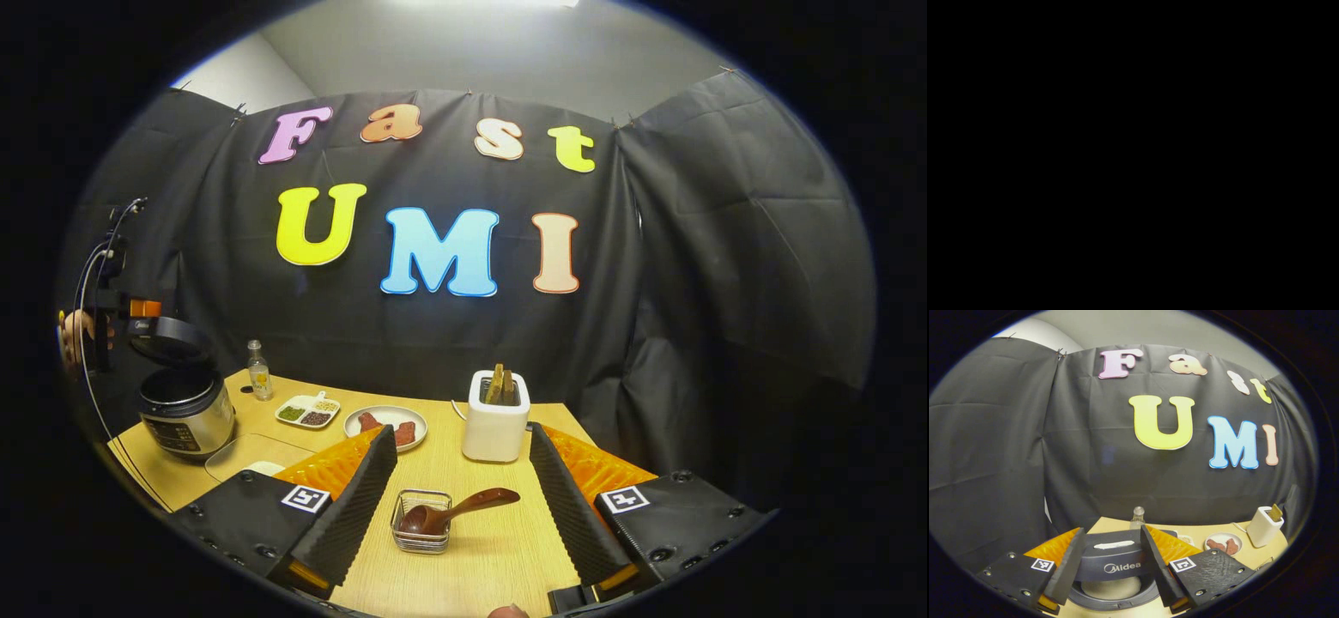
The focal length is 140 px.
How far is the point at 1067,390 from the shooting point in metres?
0.73

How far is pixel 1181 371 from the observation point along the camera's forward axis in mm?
649

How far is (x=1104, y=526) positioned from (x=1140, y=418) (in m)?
0.70

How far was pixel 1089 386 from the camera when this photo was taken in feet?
2.39

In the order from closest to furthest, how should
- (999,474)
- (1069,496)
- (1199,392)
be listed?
(999,474) < (1199,392) < (1069,496)

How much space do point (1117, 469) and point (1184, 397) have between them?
595 millimetres

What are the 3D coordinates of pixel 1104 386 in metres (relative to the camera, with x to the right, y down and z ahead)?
(-0.161, -0.553, 0.717)

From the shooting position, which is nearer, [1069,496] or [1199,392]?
[1199,392]

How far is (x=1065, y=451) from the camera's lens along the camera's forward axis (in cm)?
74.9

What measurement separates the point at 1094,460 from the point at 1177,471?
45.3cm

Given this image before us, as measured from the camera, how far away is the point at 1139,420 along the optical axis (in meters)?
0.69

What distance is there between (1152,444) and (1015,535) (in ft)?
3.32

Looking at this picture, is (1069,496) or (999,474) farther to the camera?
(1069,496)

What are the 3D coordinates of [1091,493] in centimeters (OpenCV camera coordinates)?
(-24.6, 19.4, 75.6)

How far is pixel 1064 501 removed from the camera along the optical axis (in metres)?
0.79

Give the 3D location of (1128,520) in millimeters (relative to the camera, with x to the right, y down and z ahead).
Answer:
(-23, 386, 765)

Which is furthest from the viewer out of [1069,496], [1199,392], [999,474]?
[1069,496]

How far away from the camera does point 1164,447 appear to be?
26.63 inches

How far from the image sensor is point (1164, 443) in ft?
2.22

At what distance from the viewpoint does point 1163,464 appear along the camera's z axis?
0.69 m

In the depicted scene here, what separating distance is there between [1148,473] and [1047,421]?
0.74m

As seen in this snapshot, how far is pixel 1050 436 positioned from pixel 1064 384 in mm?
449
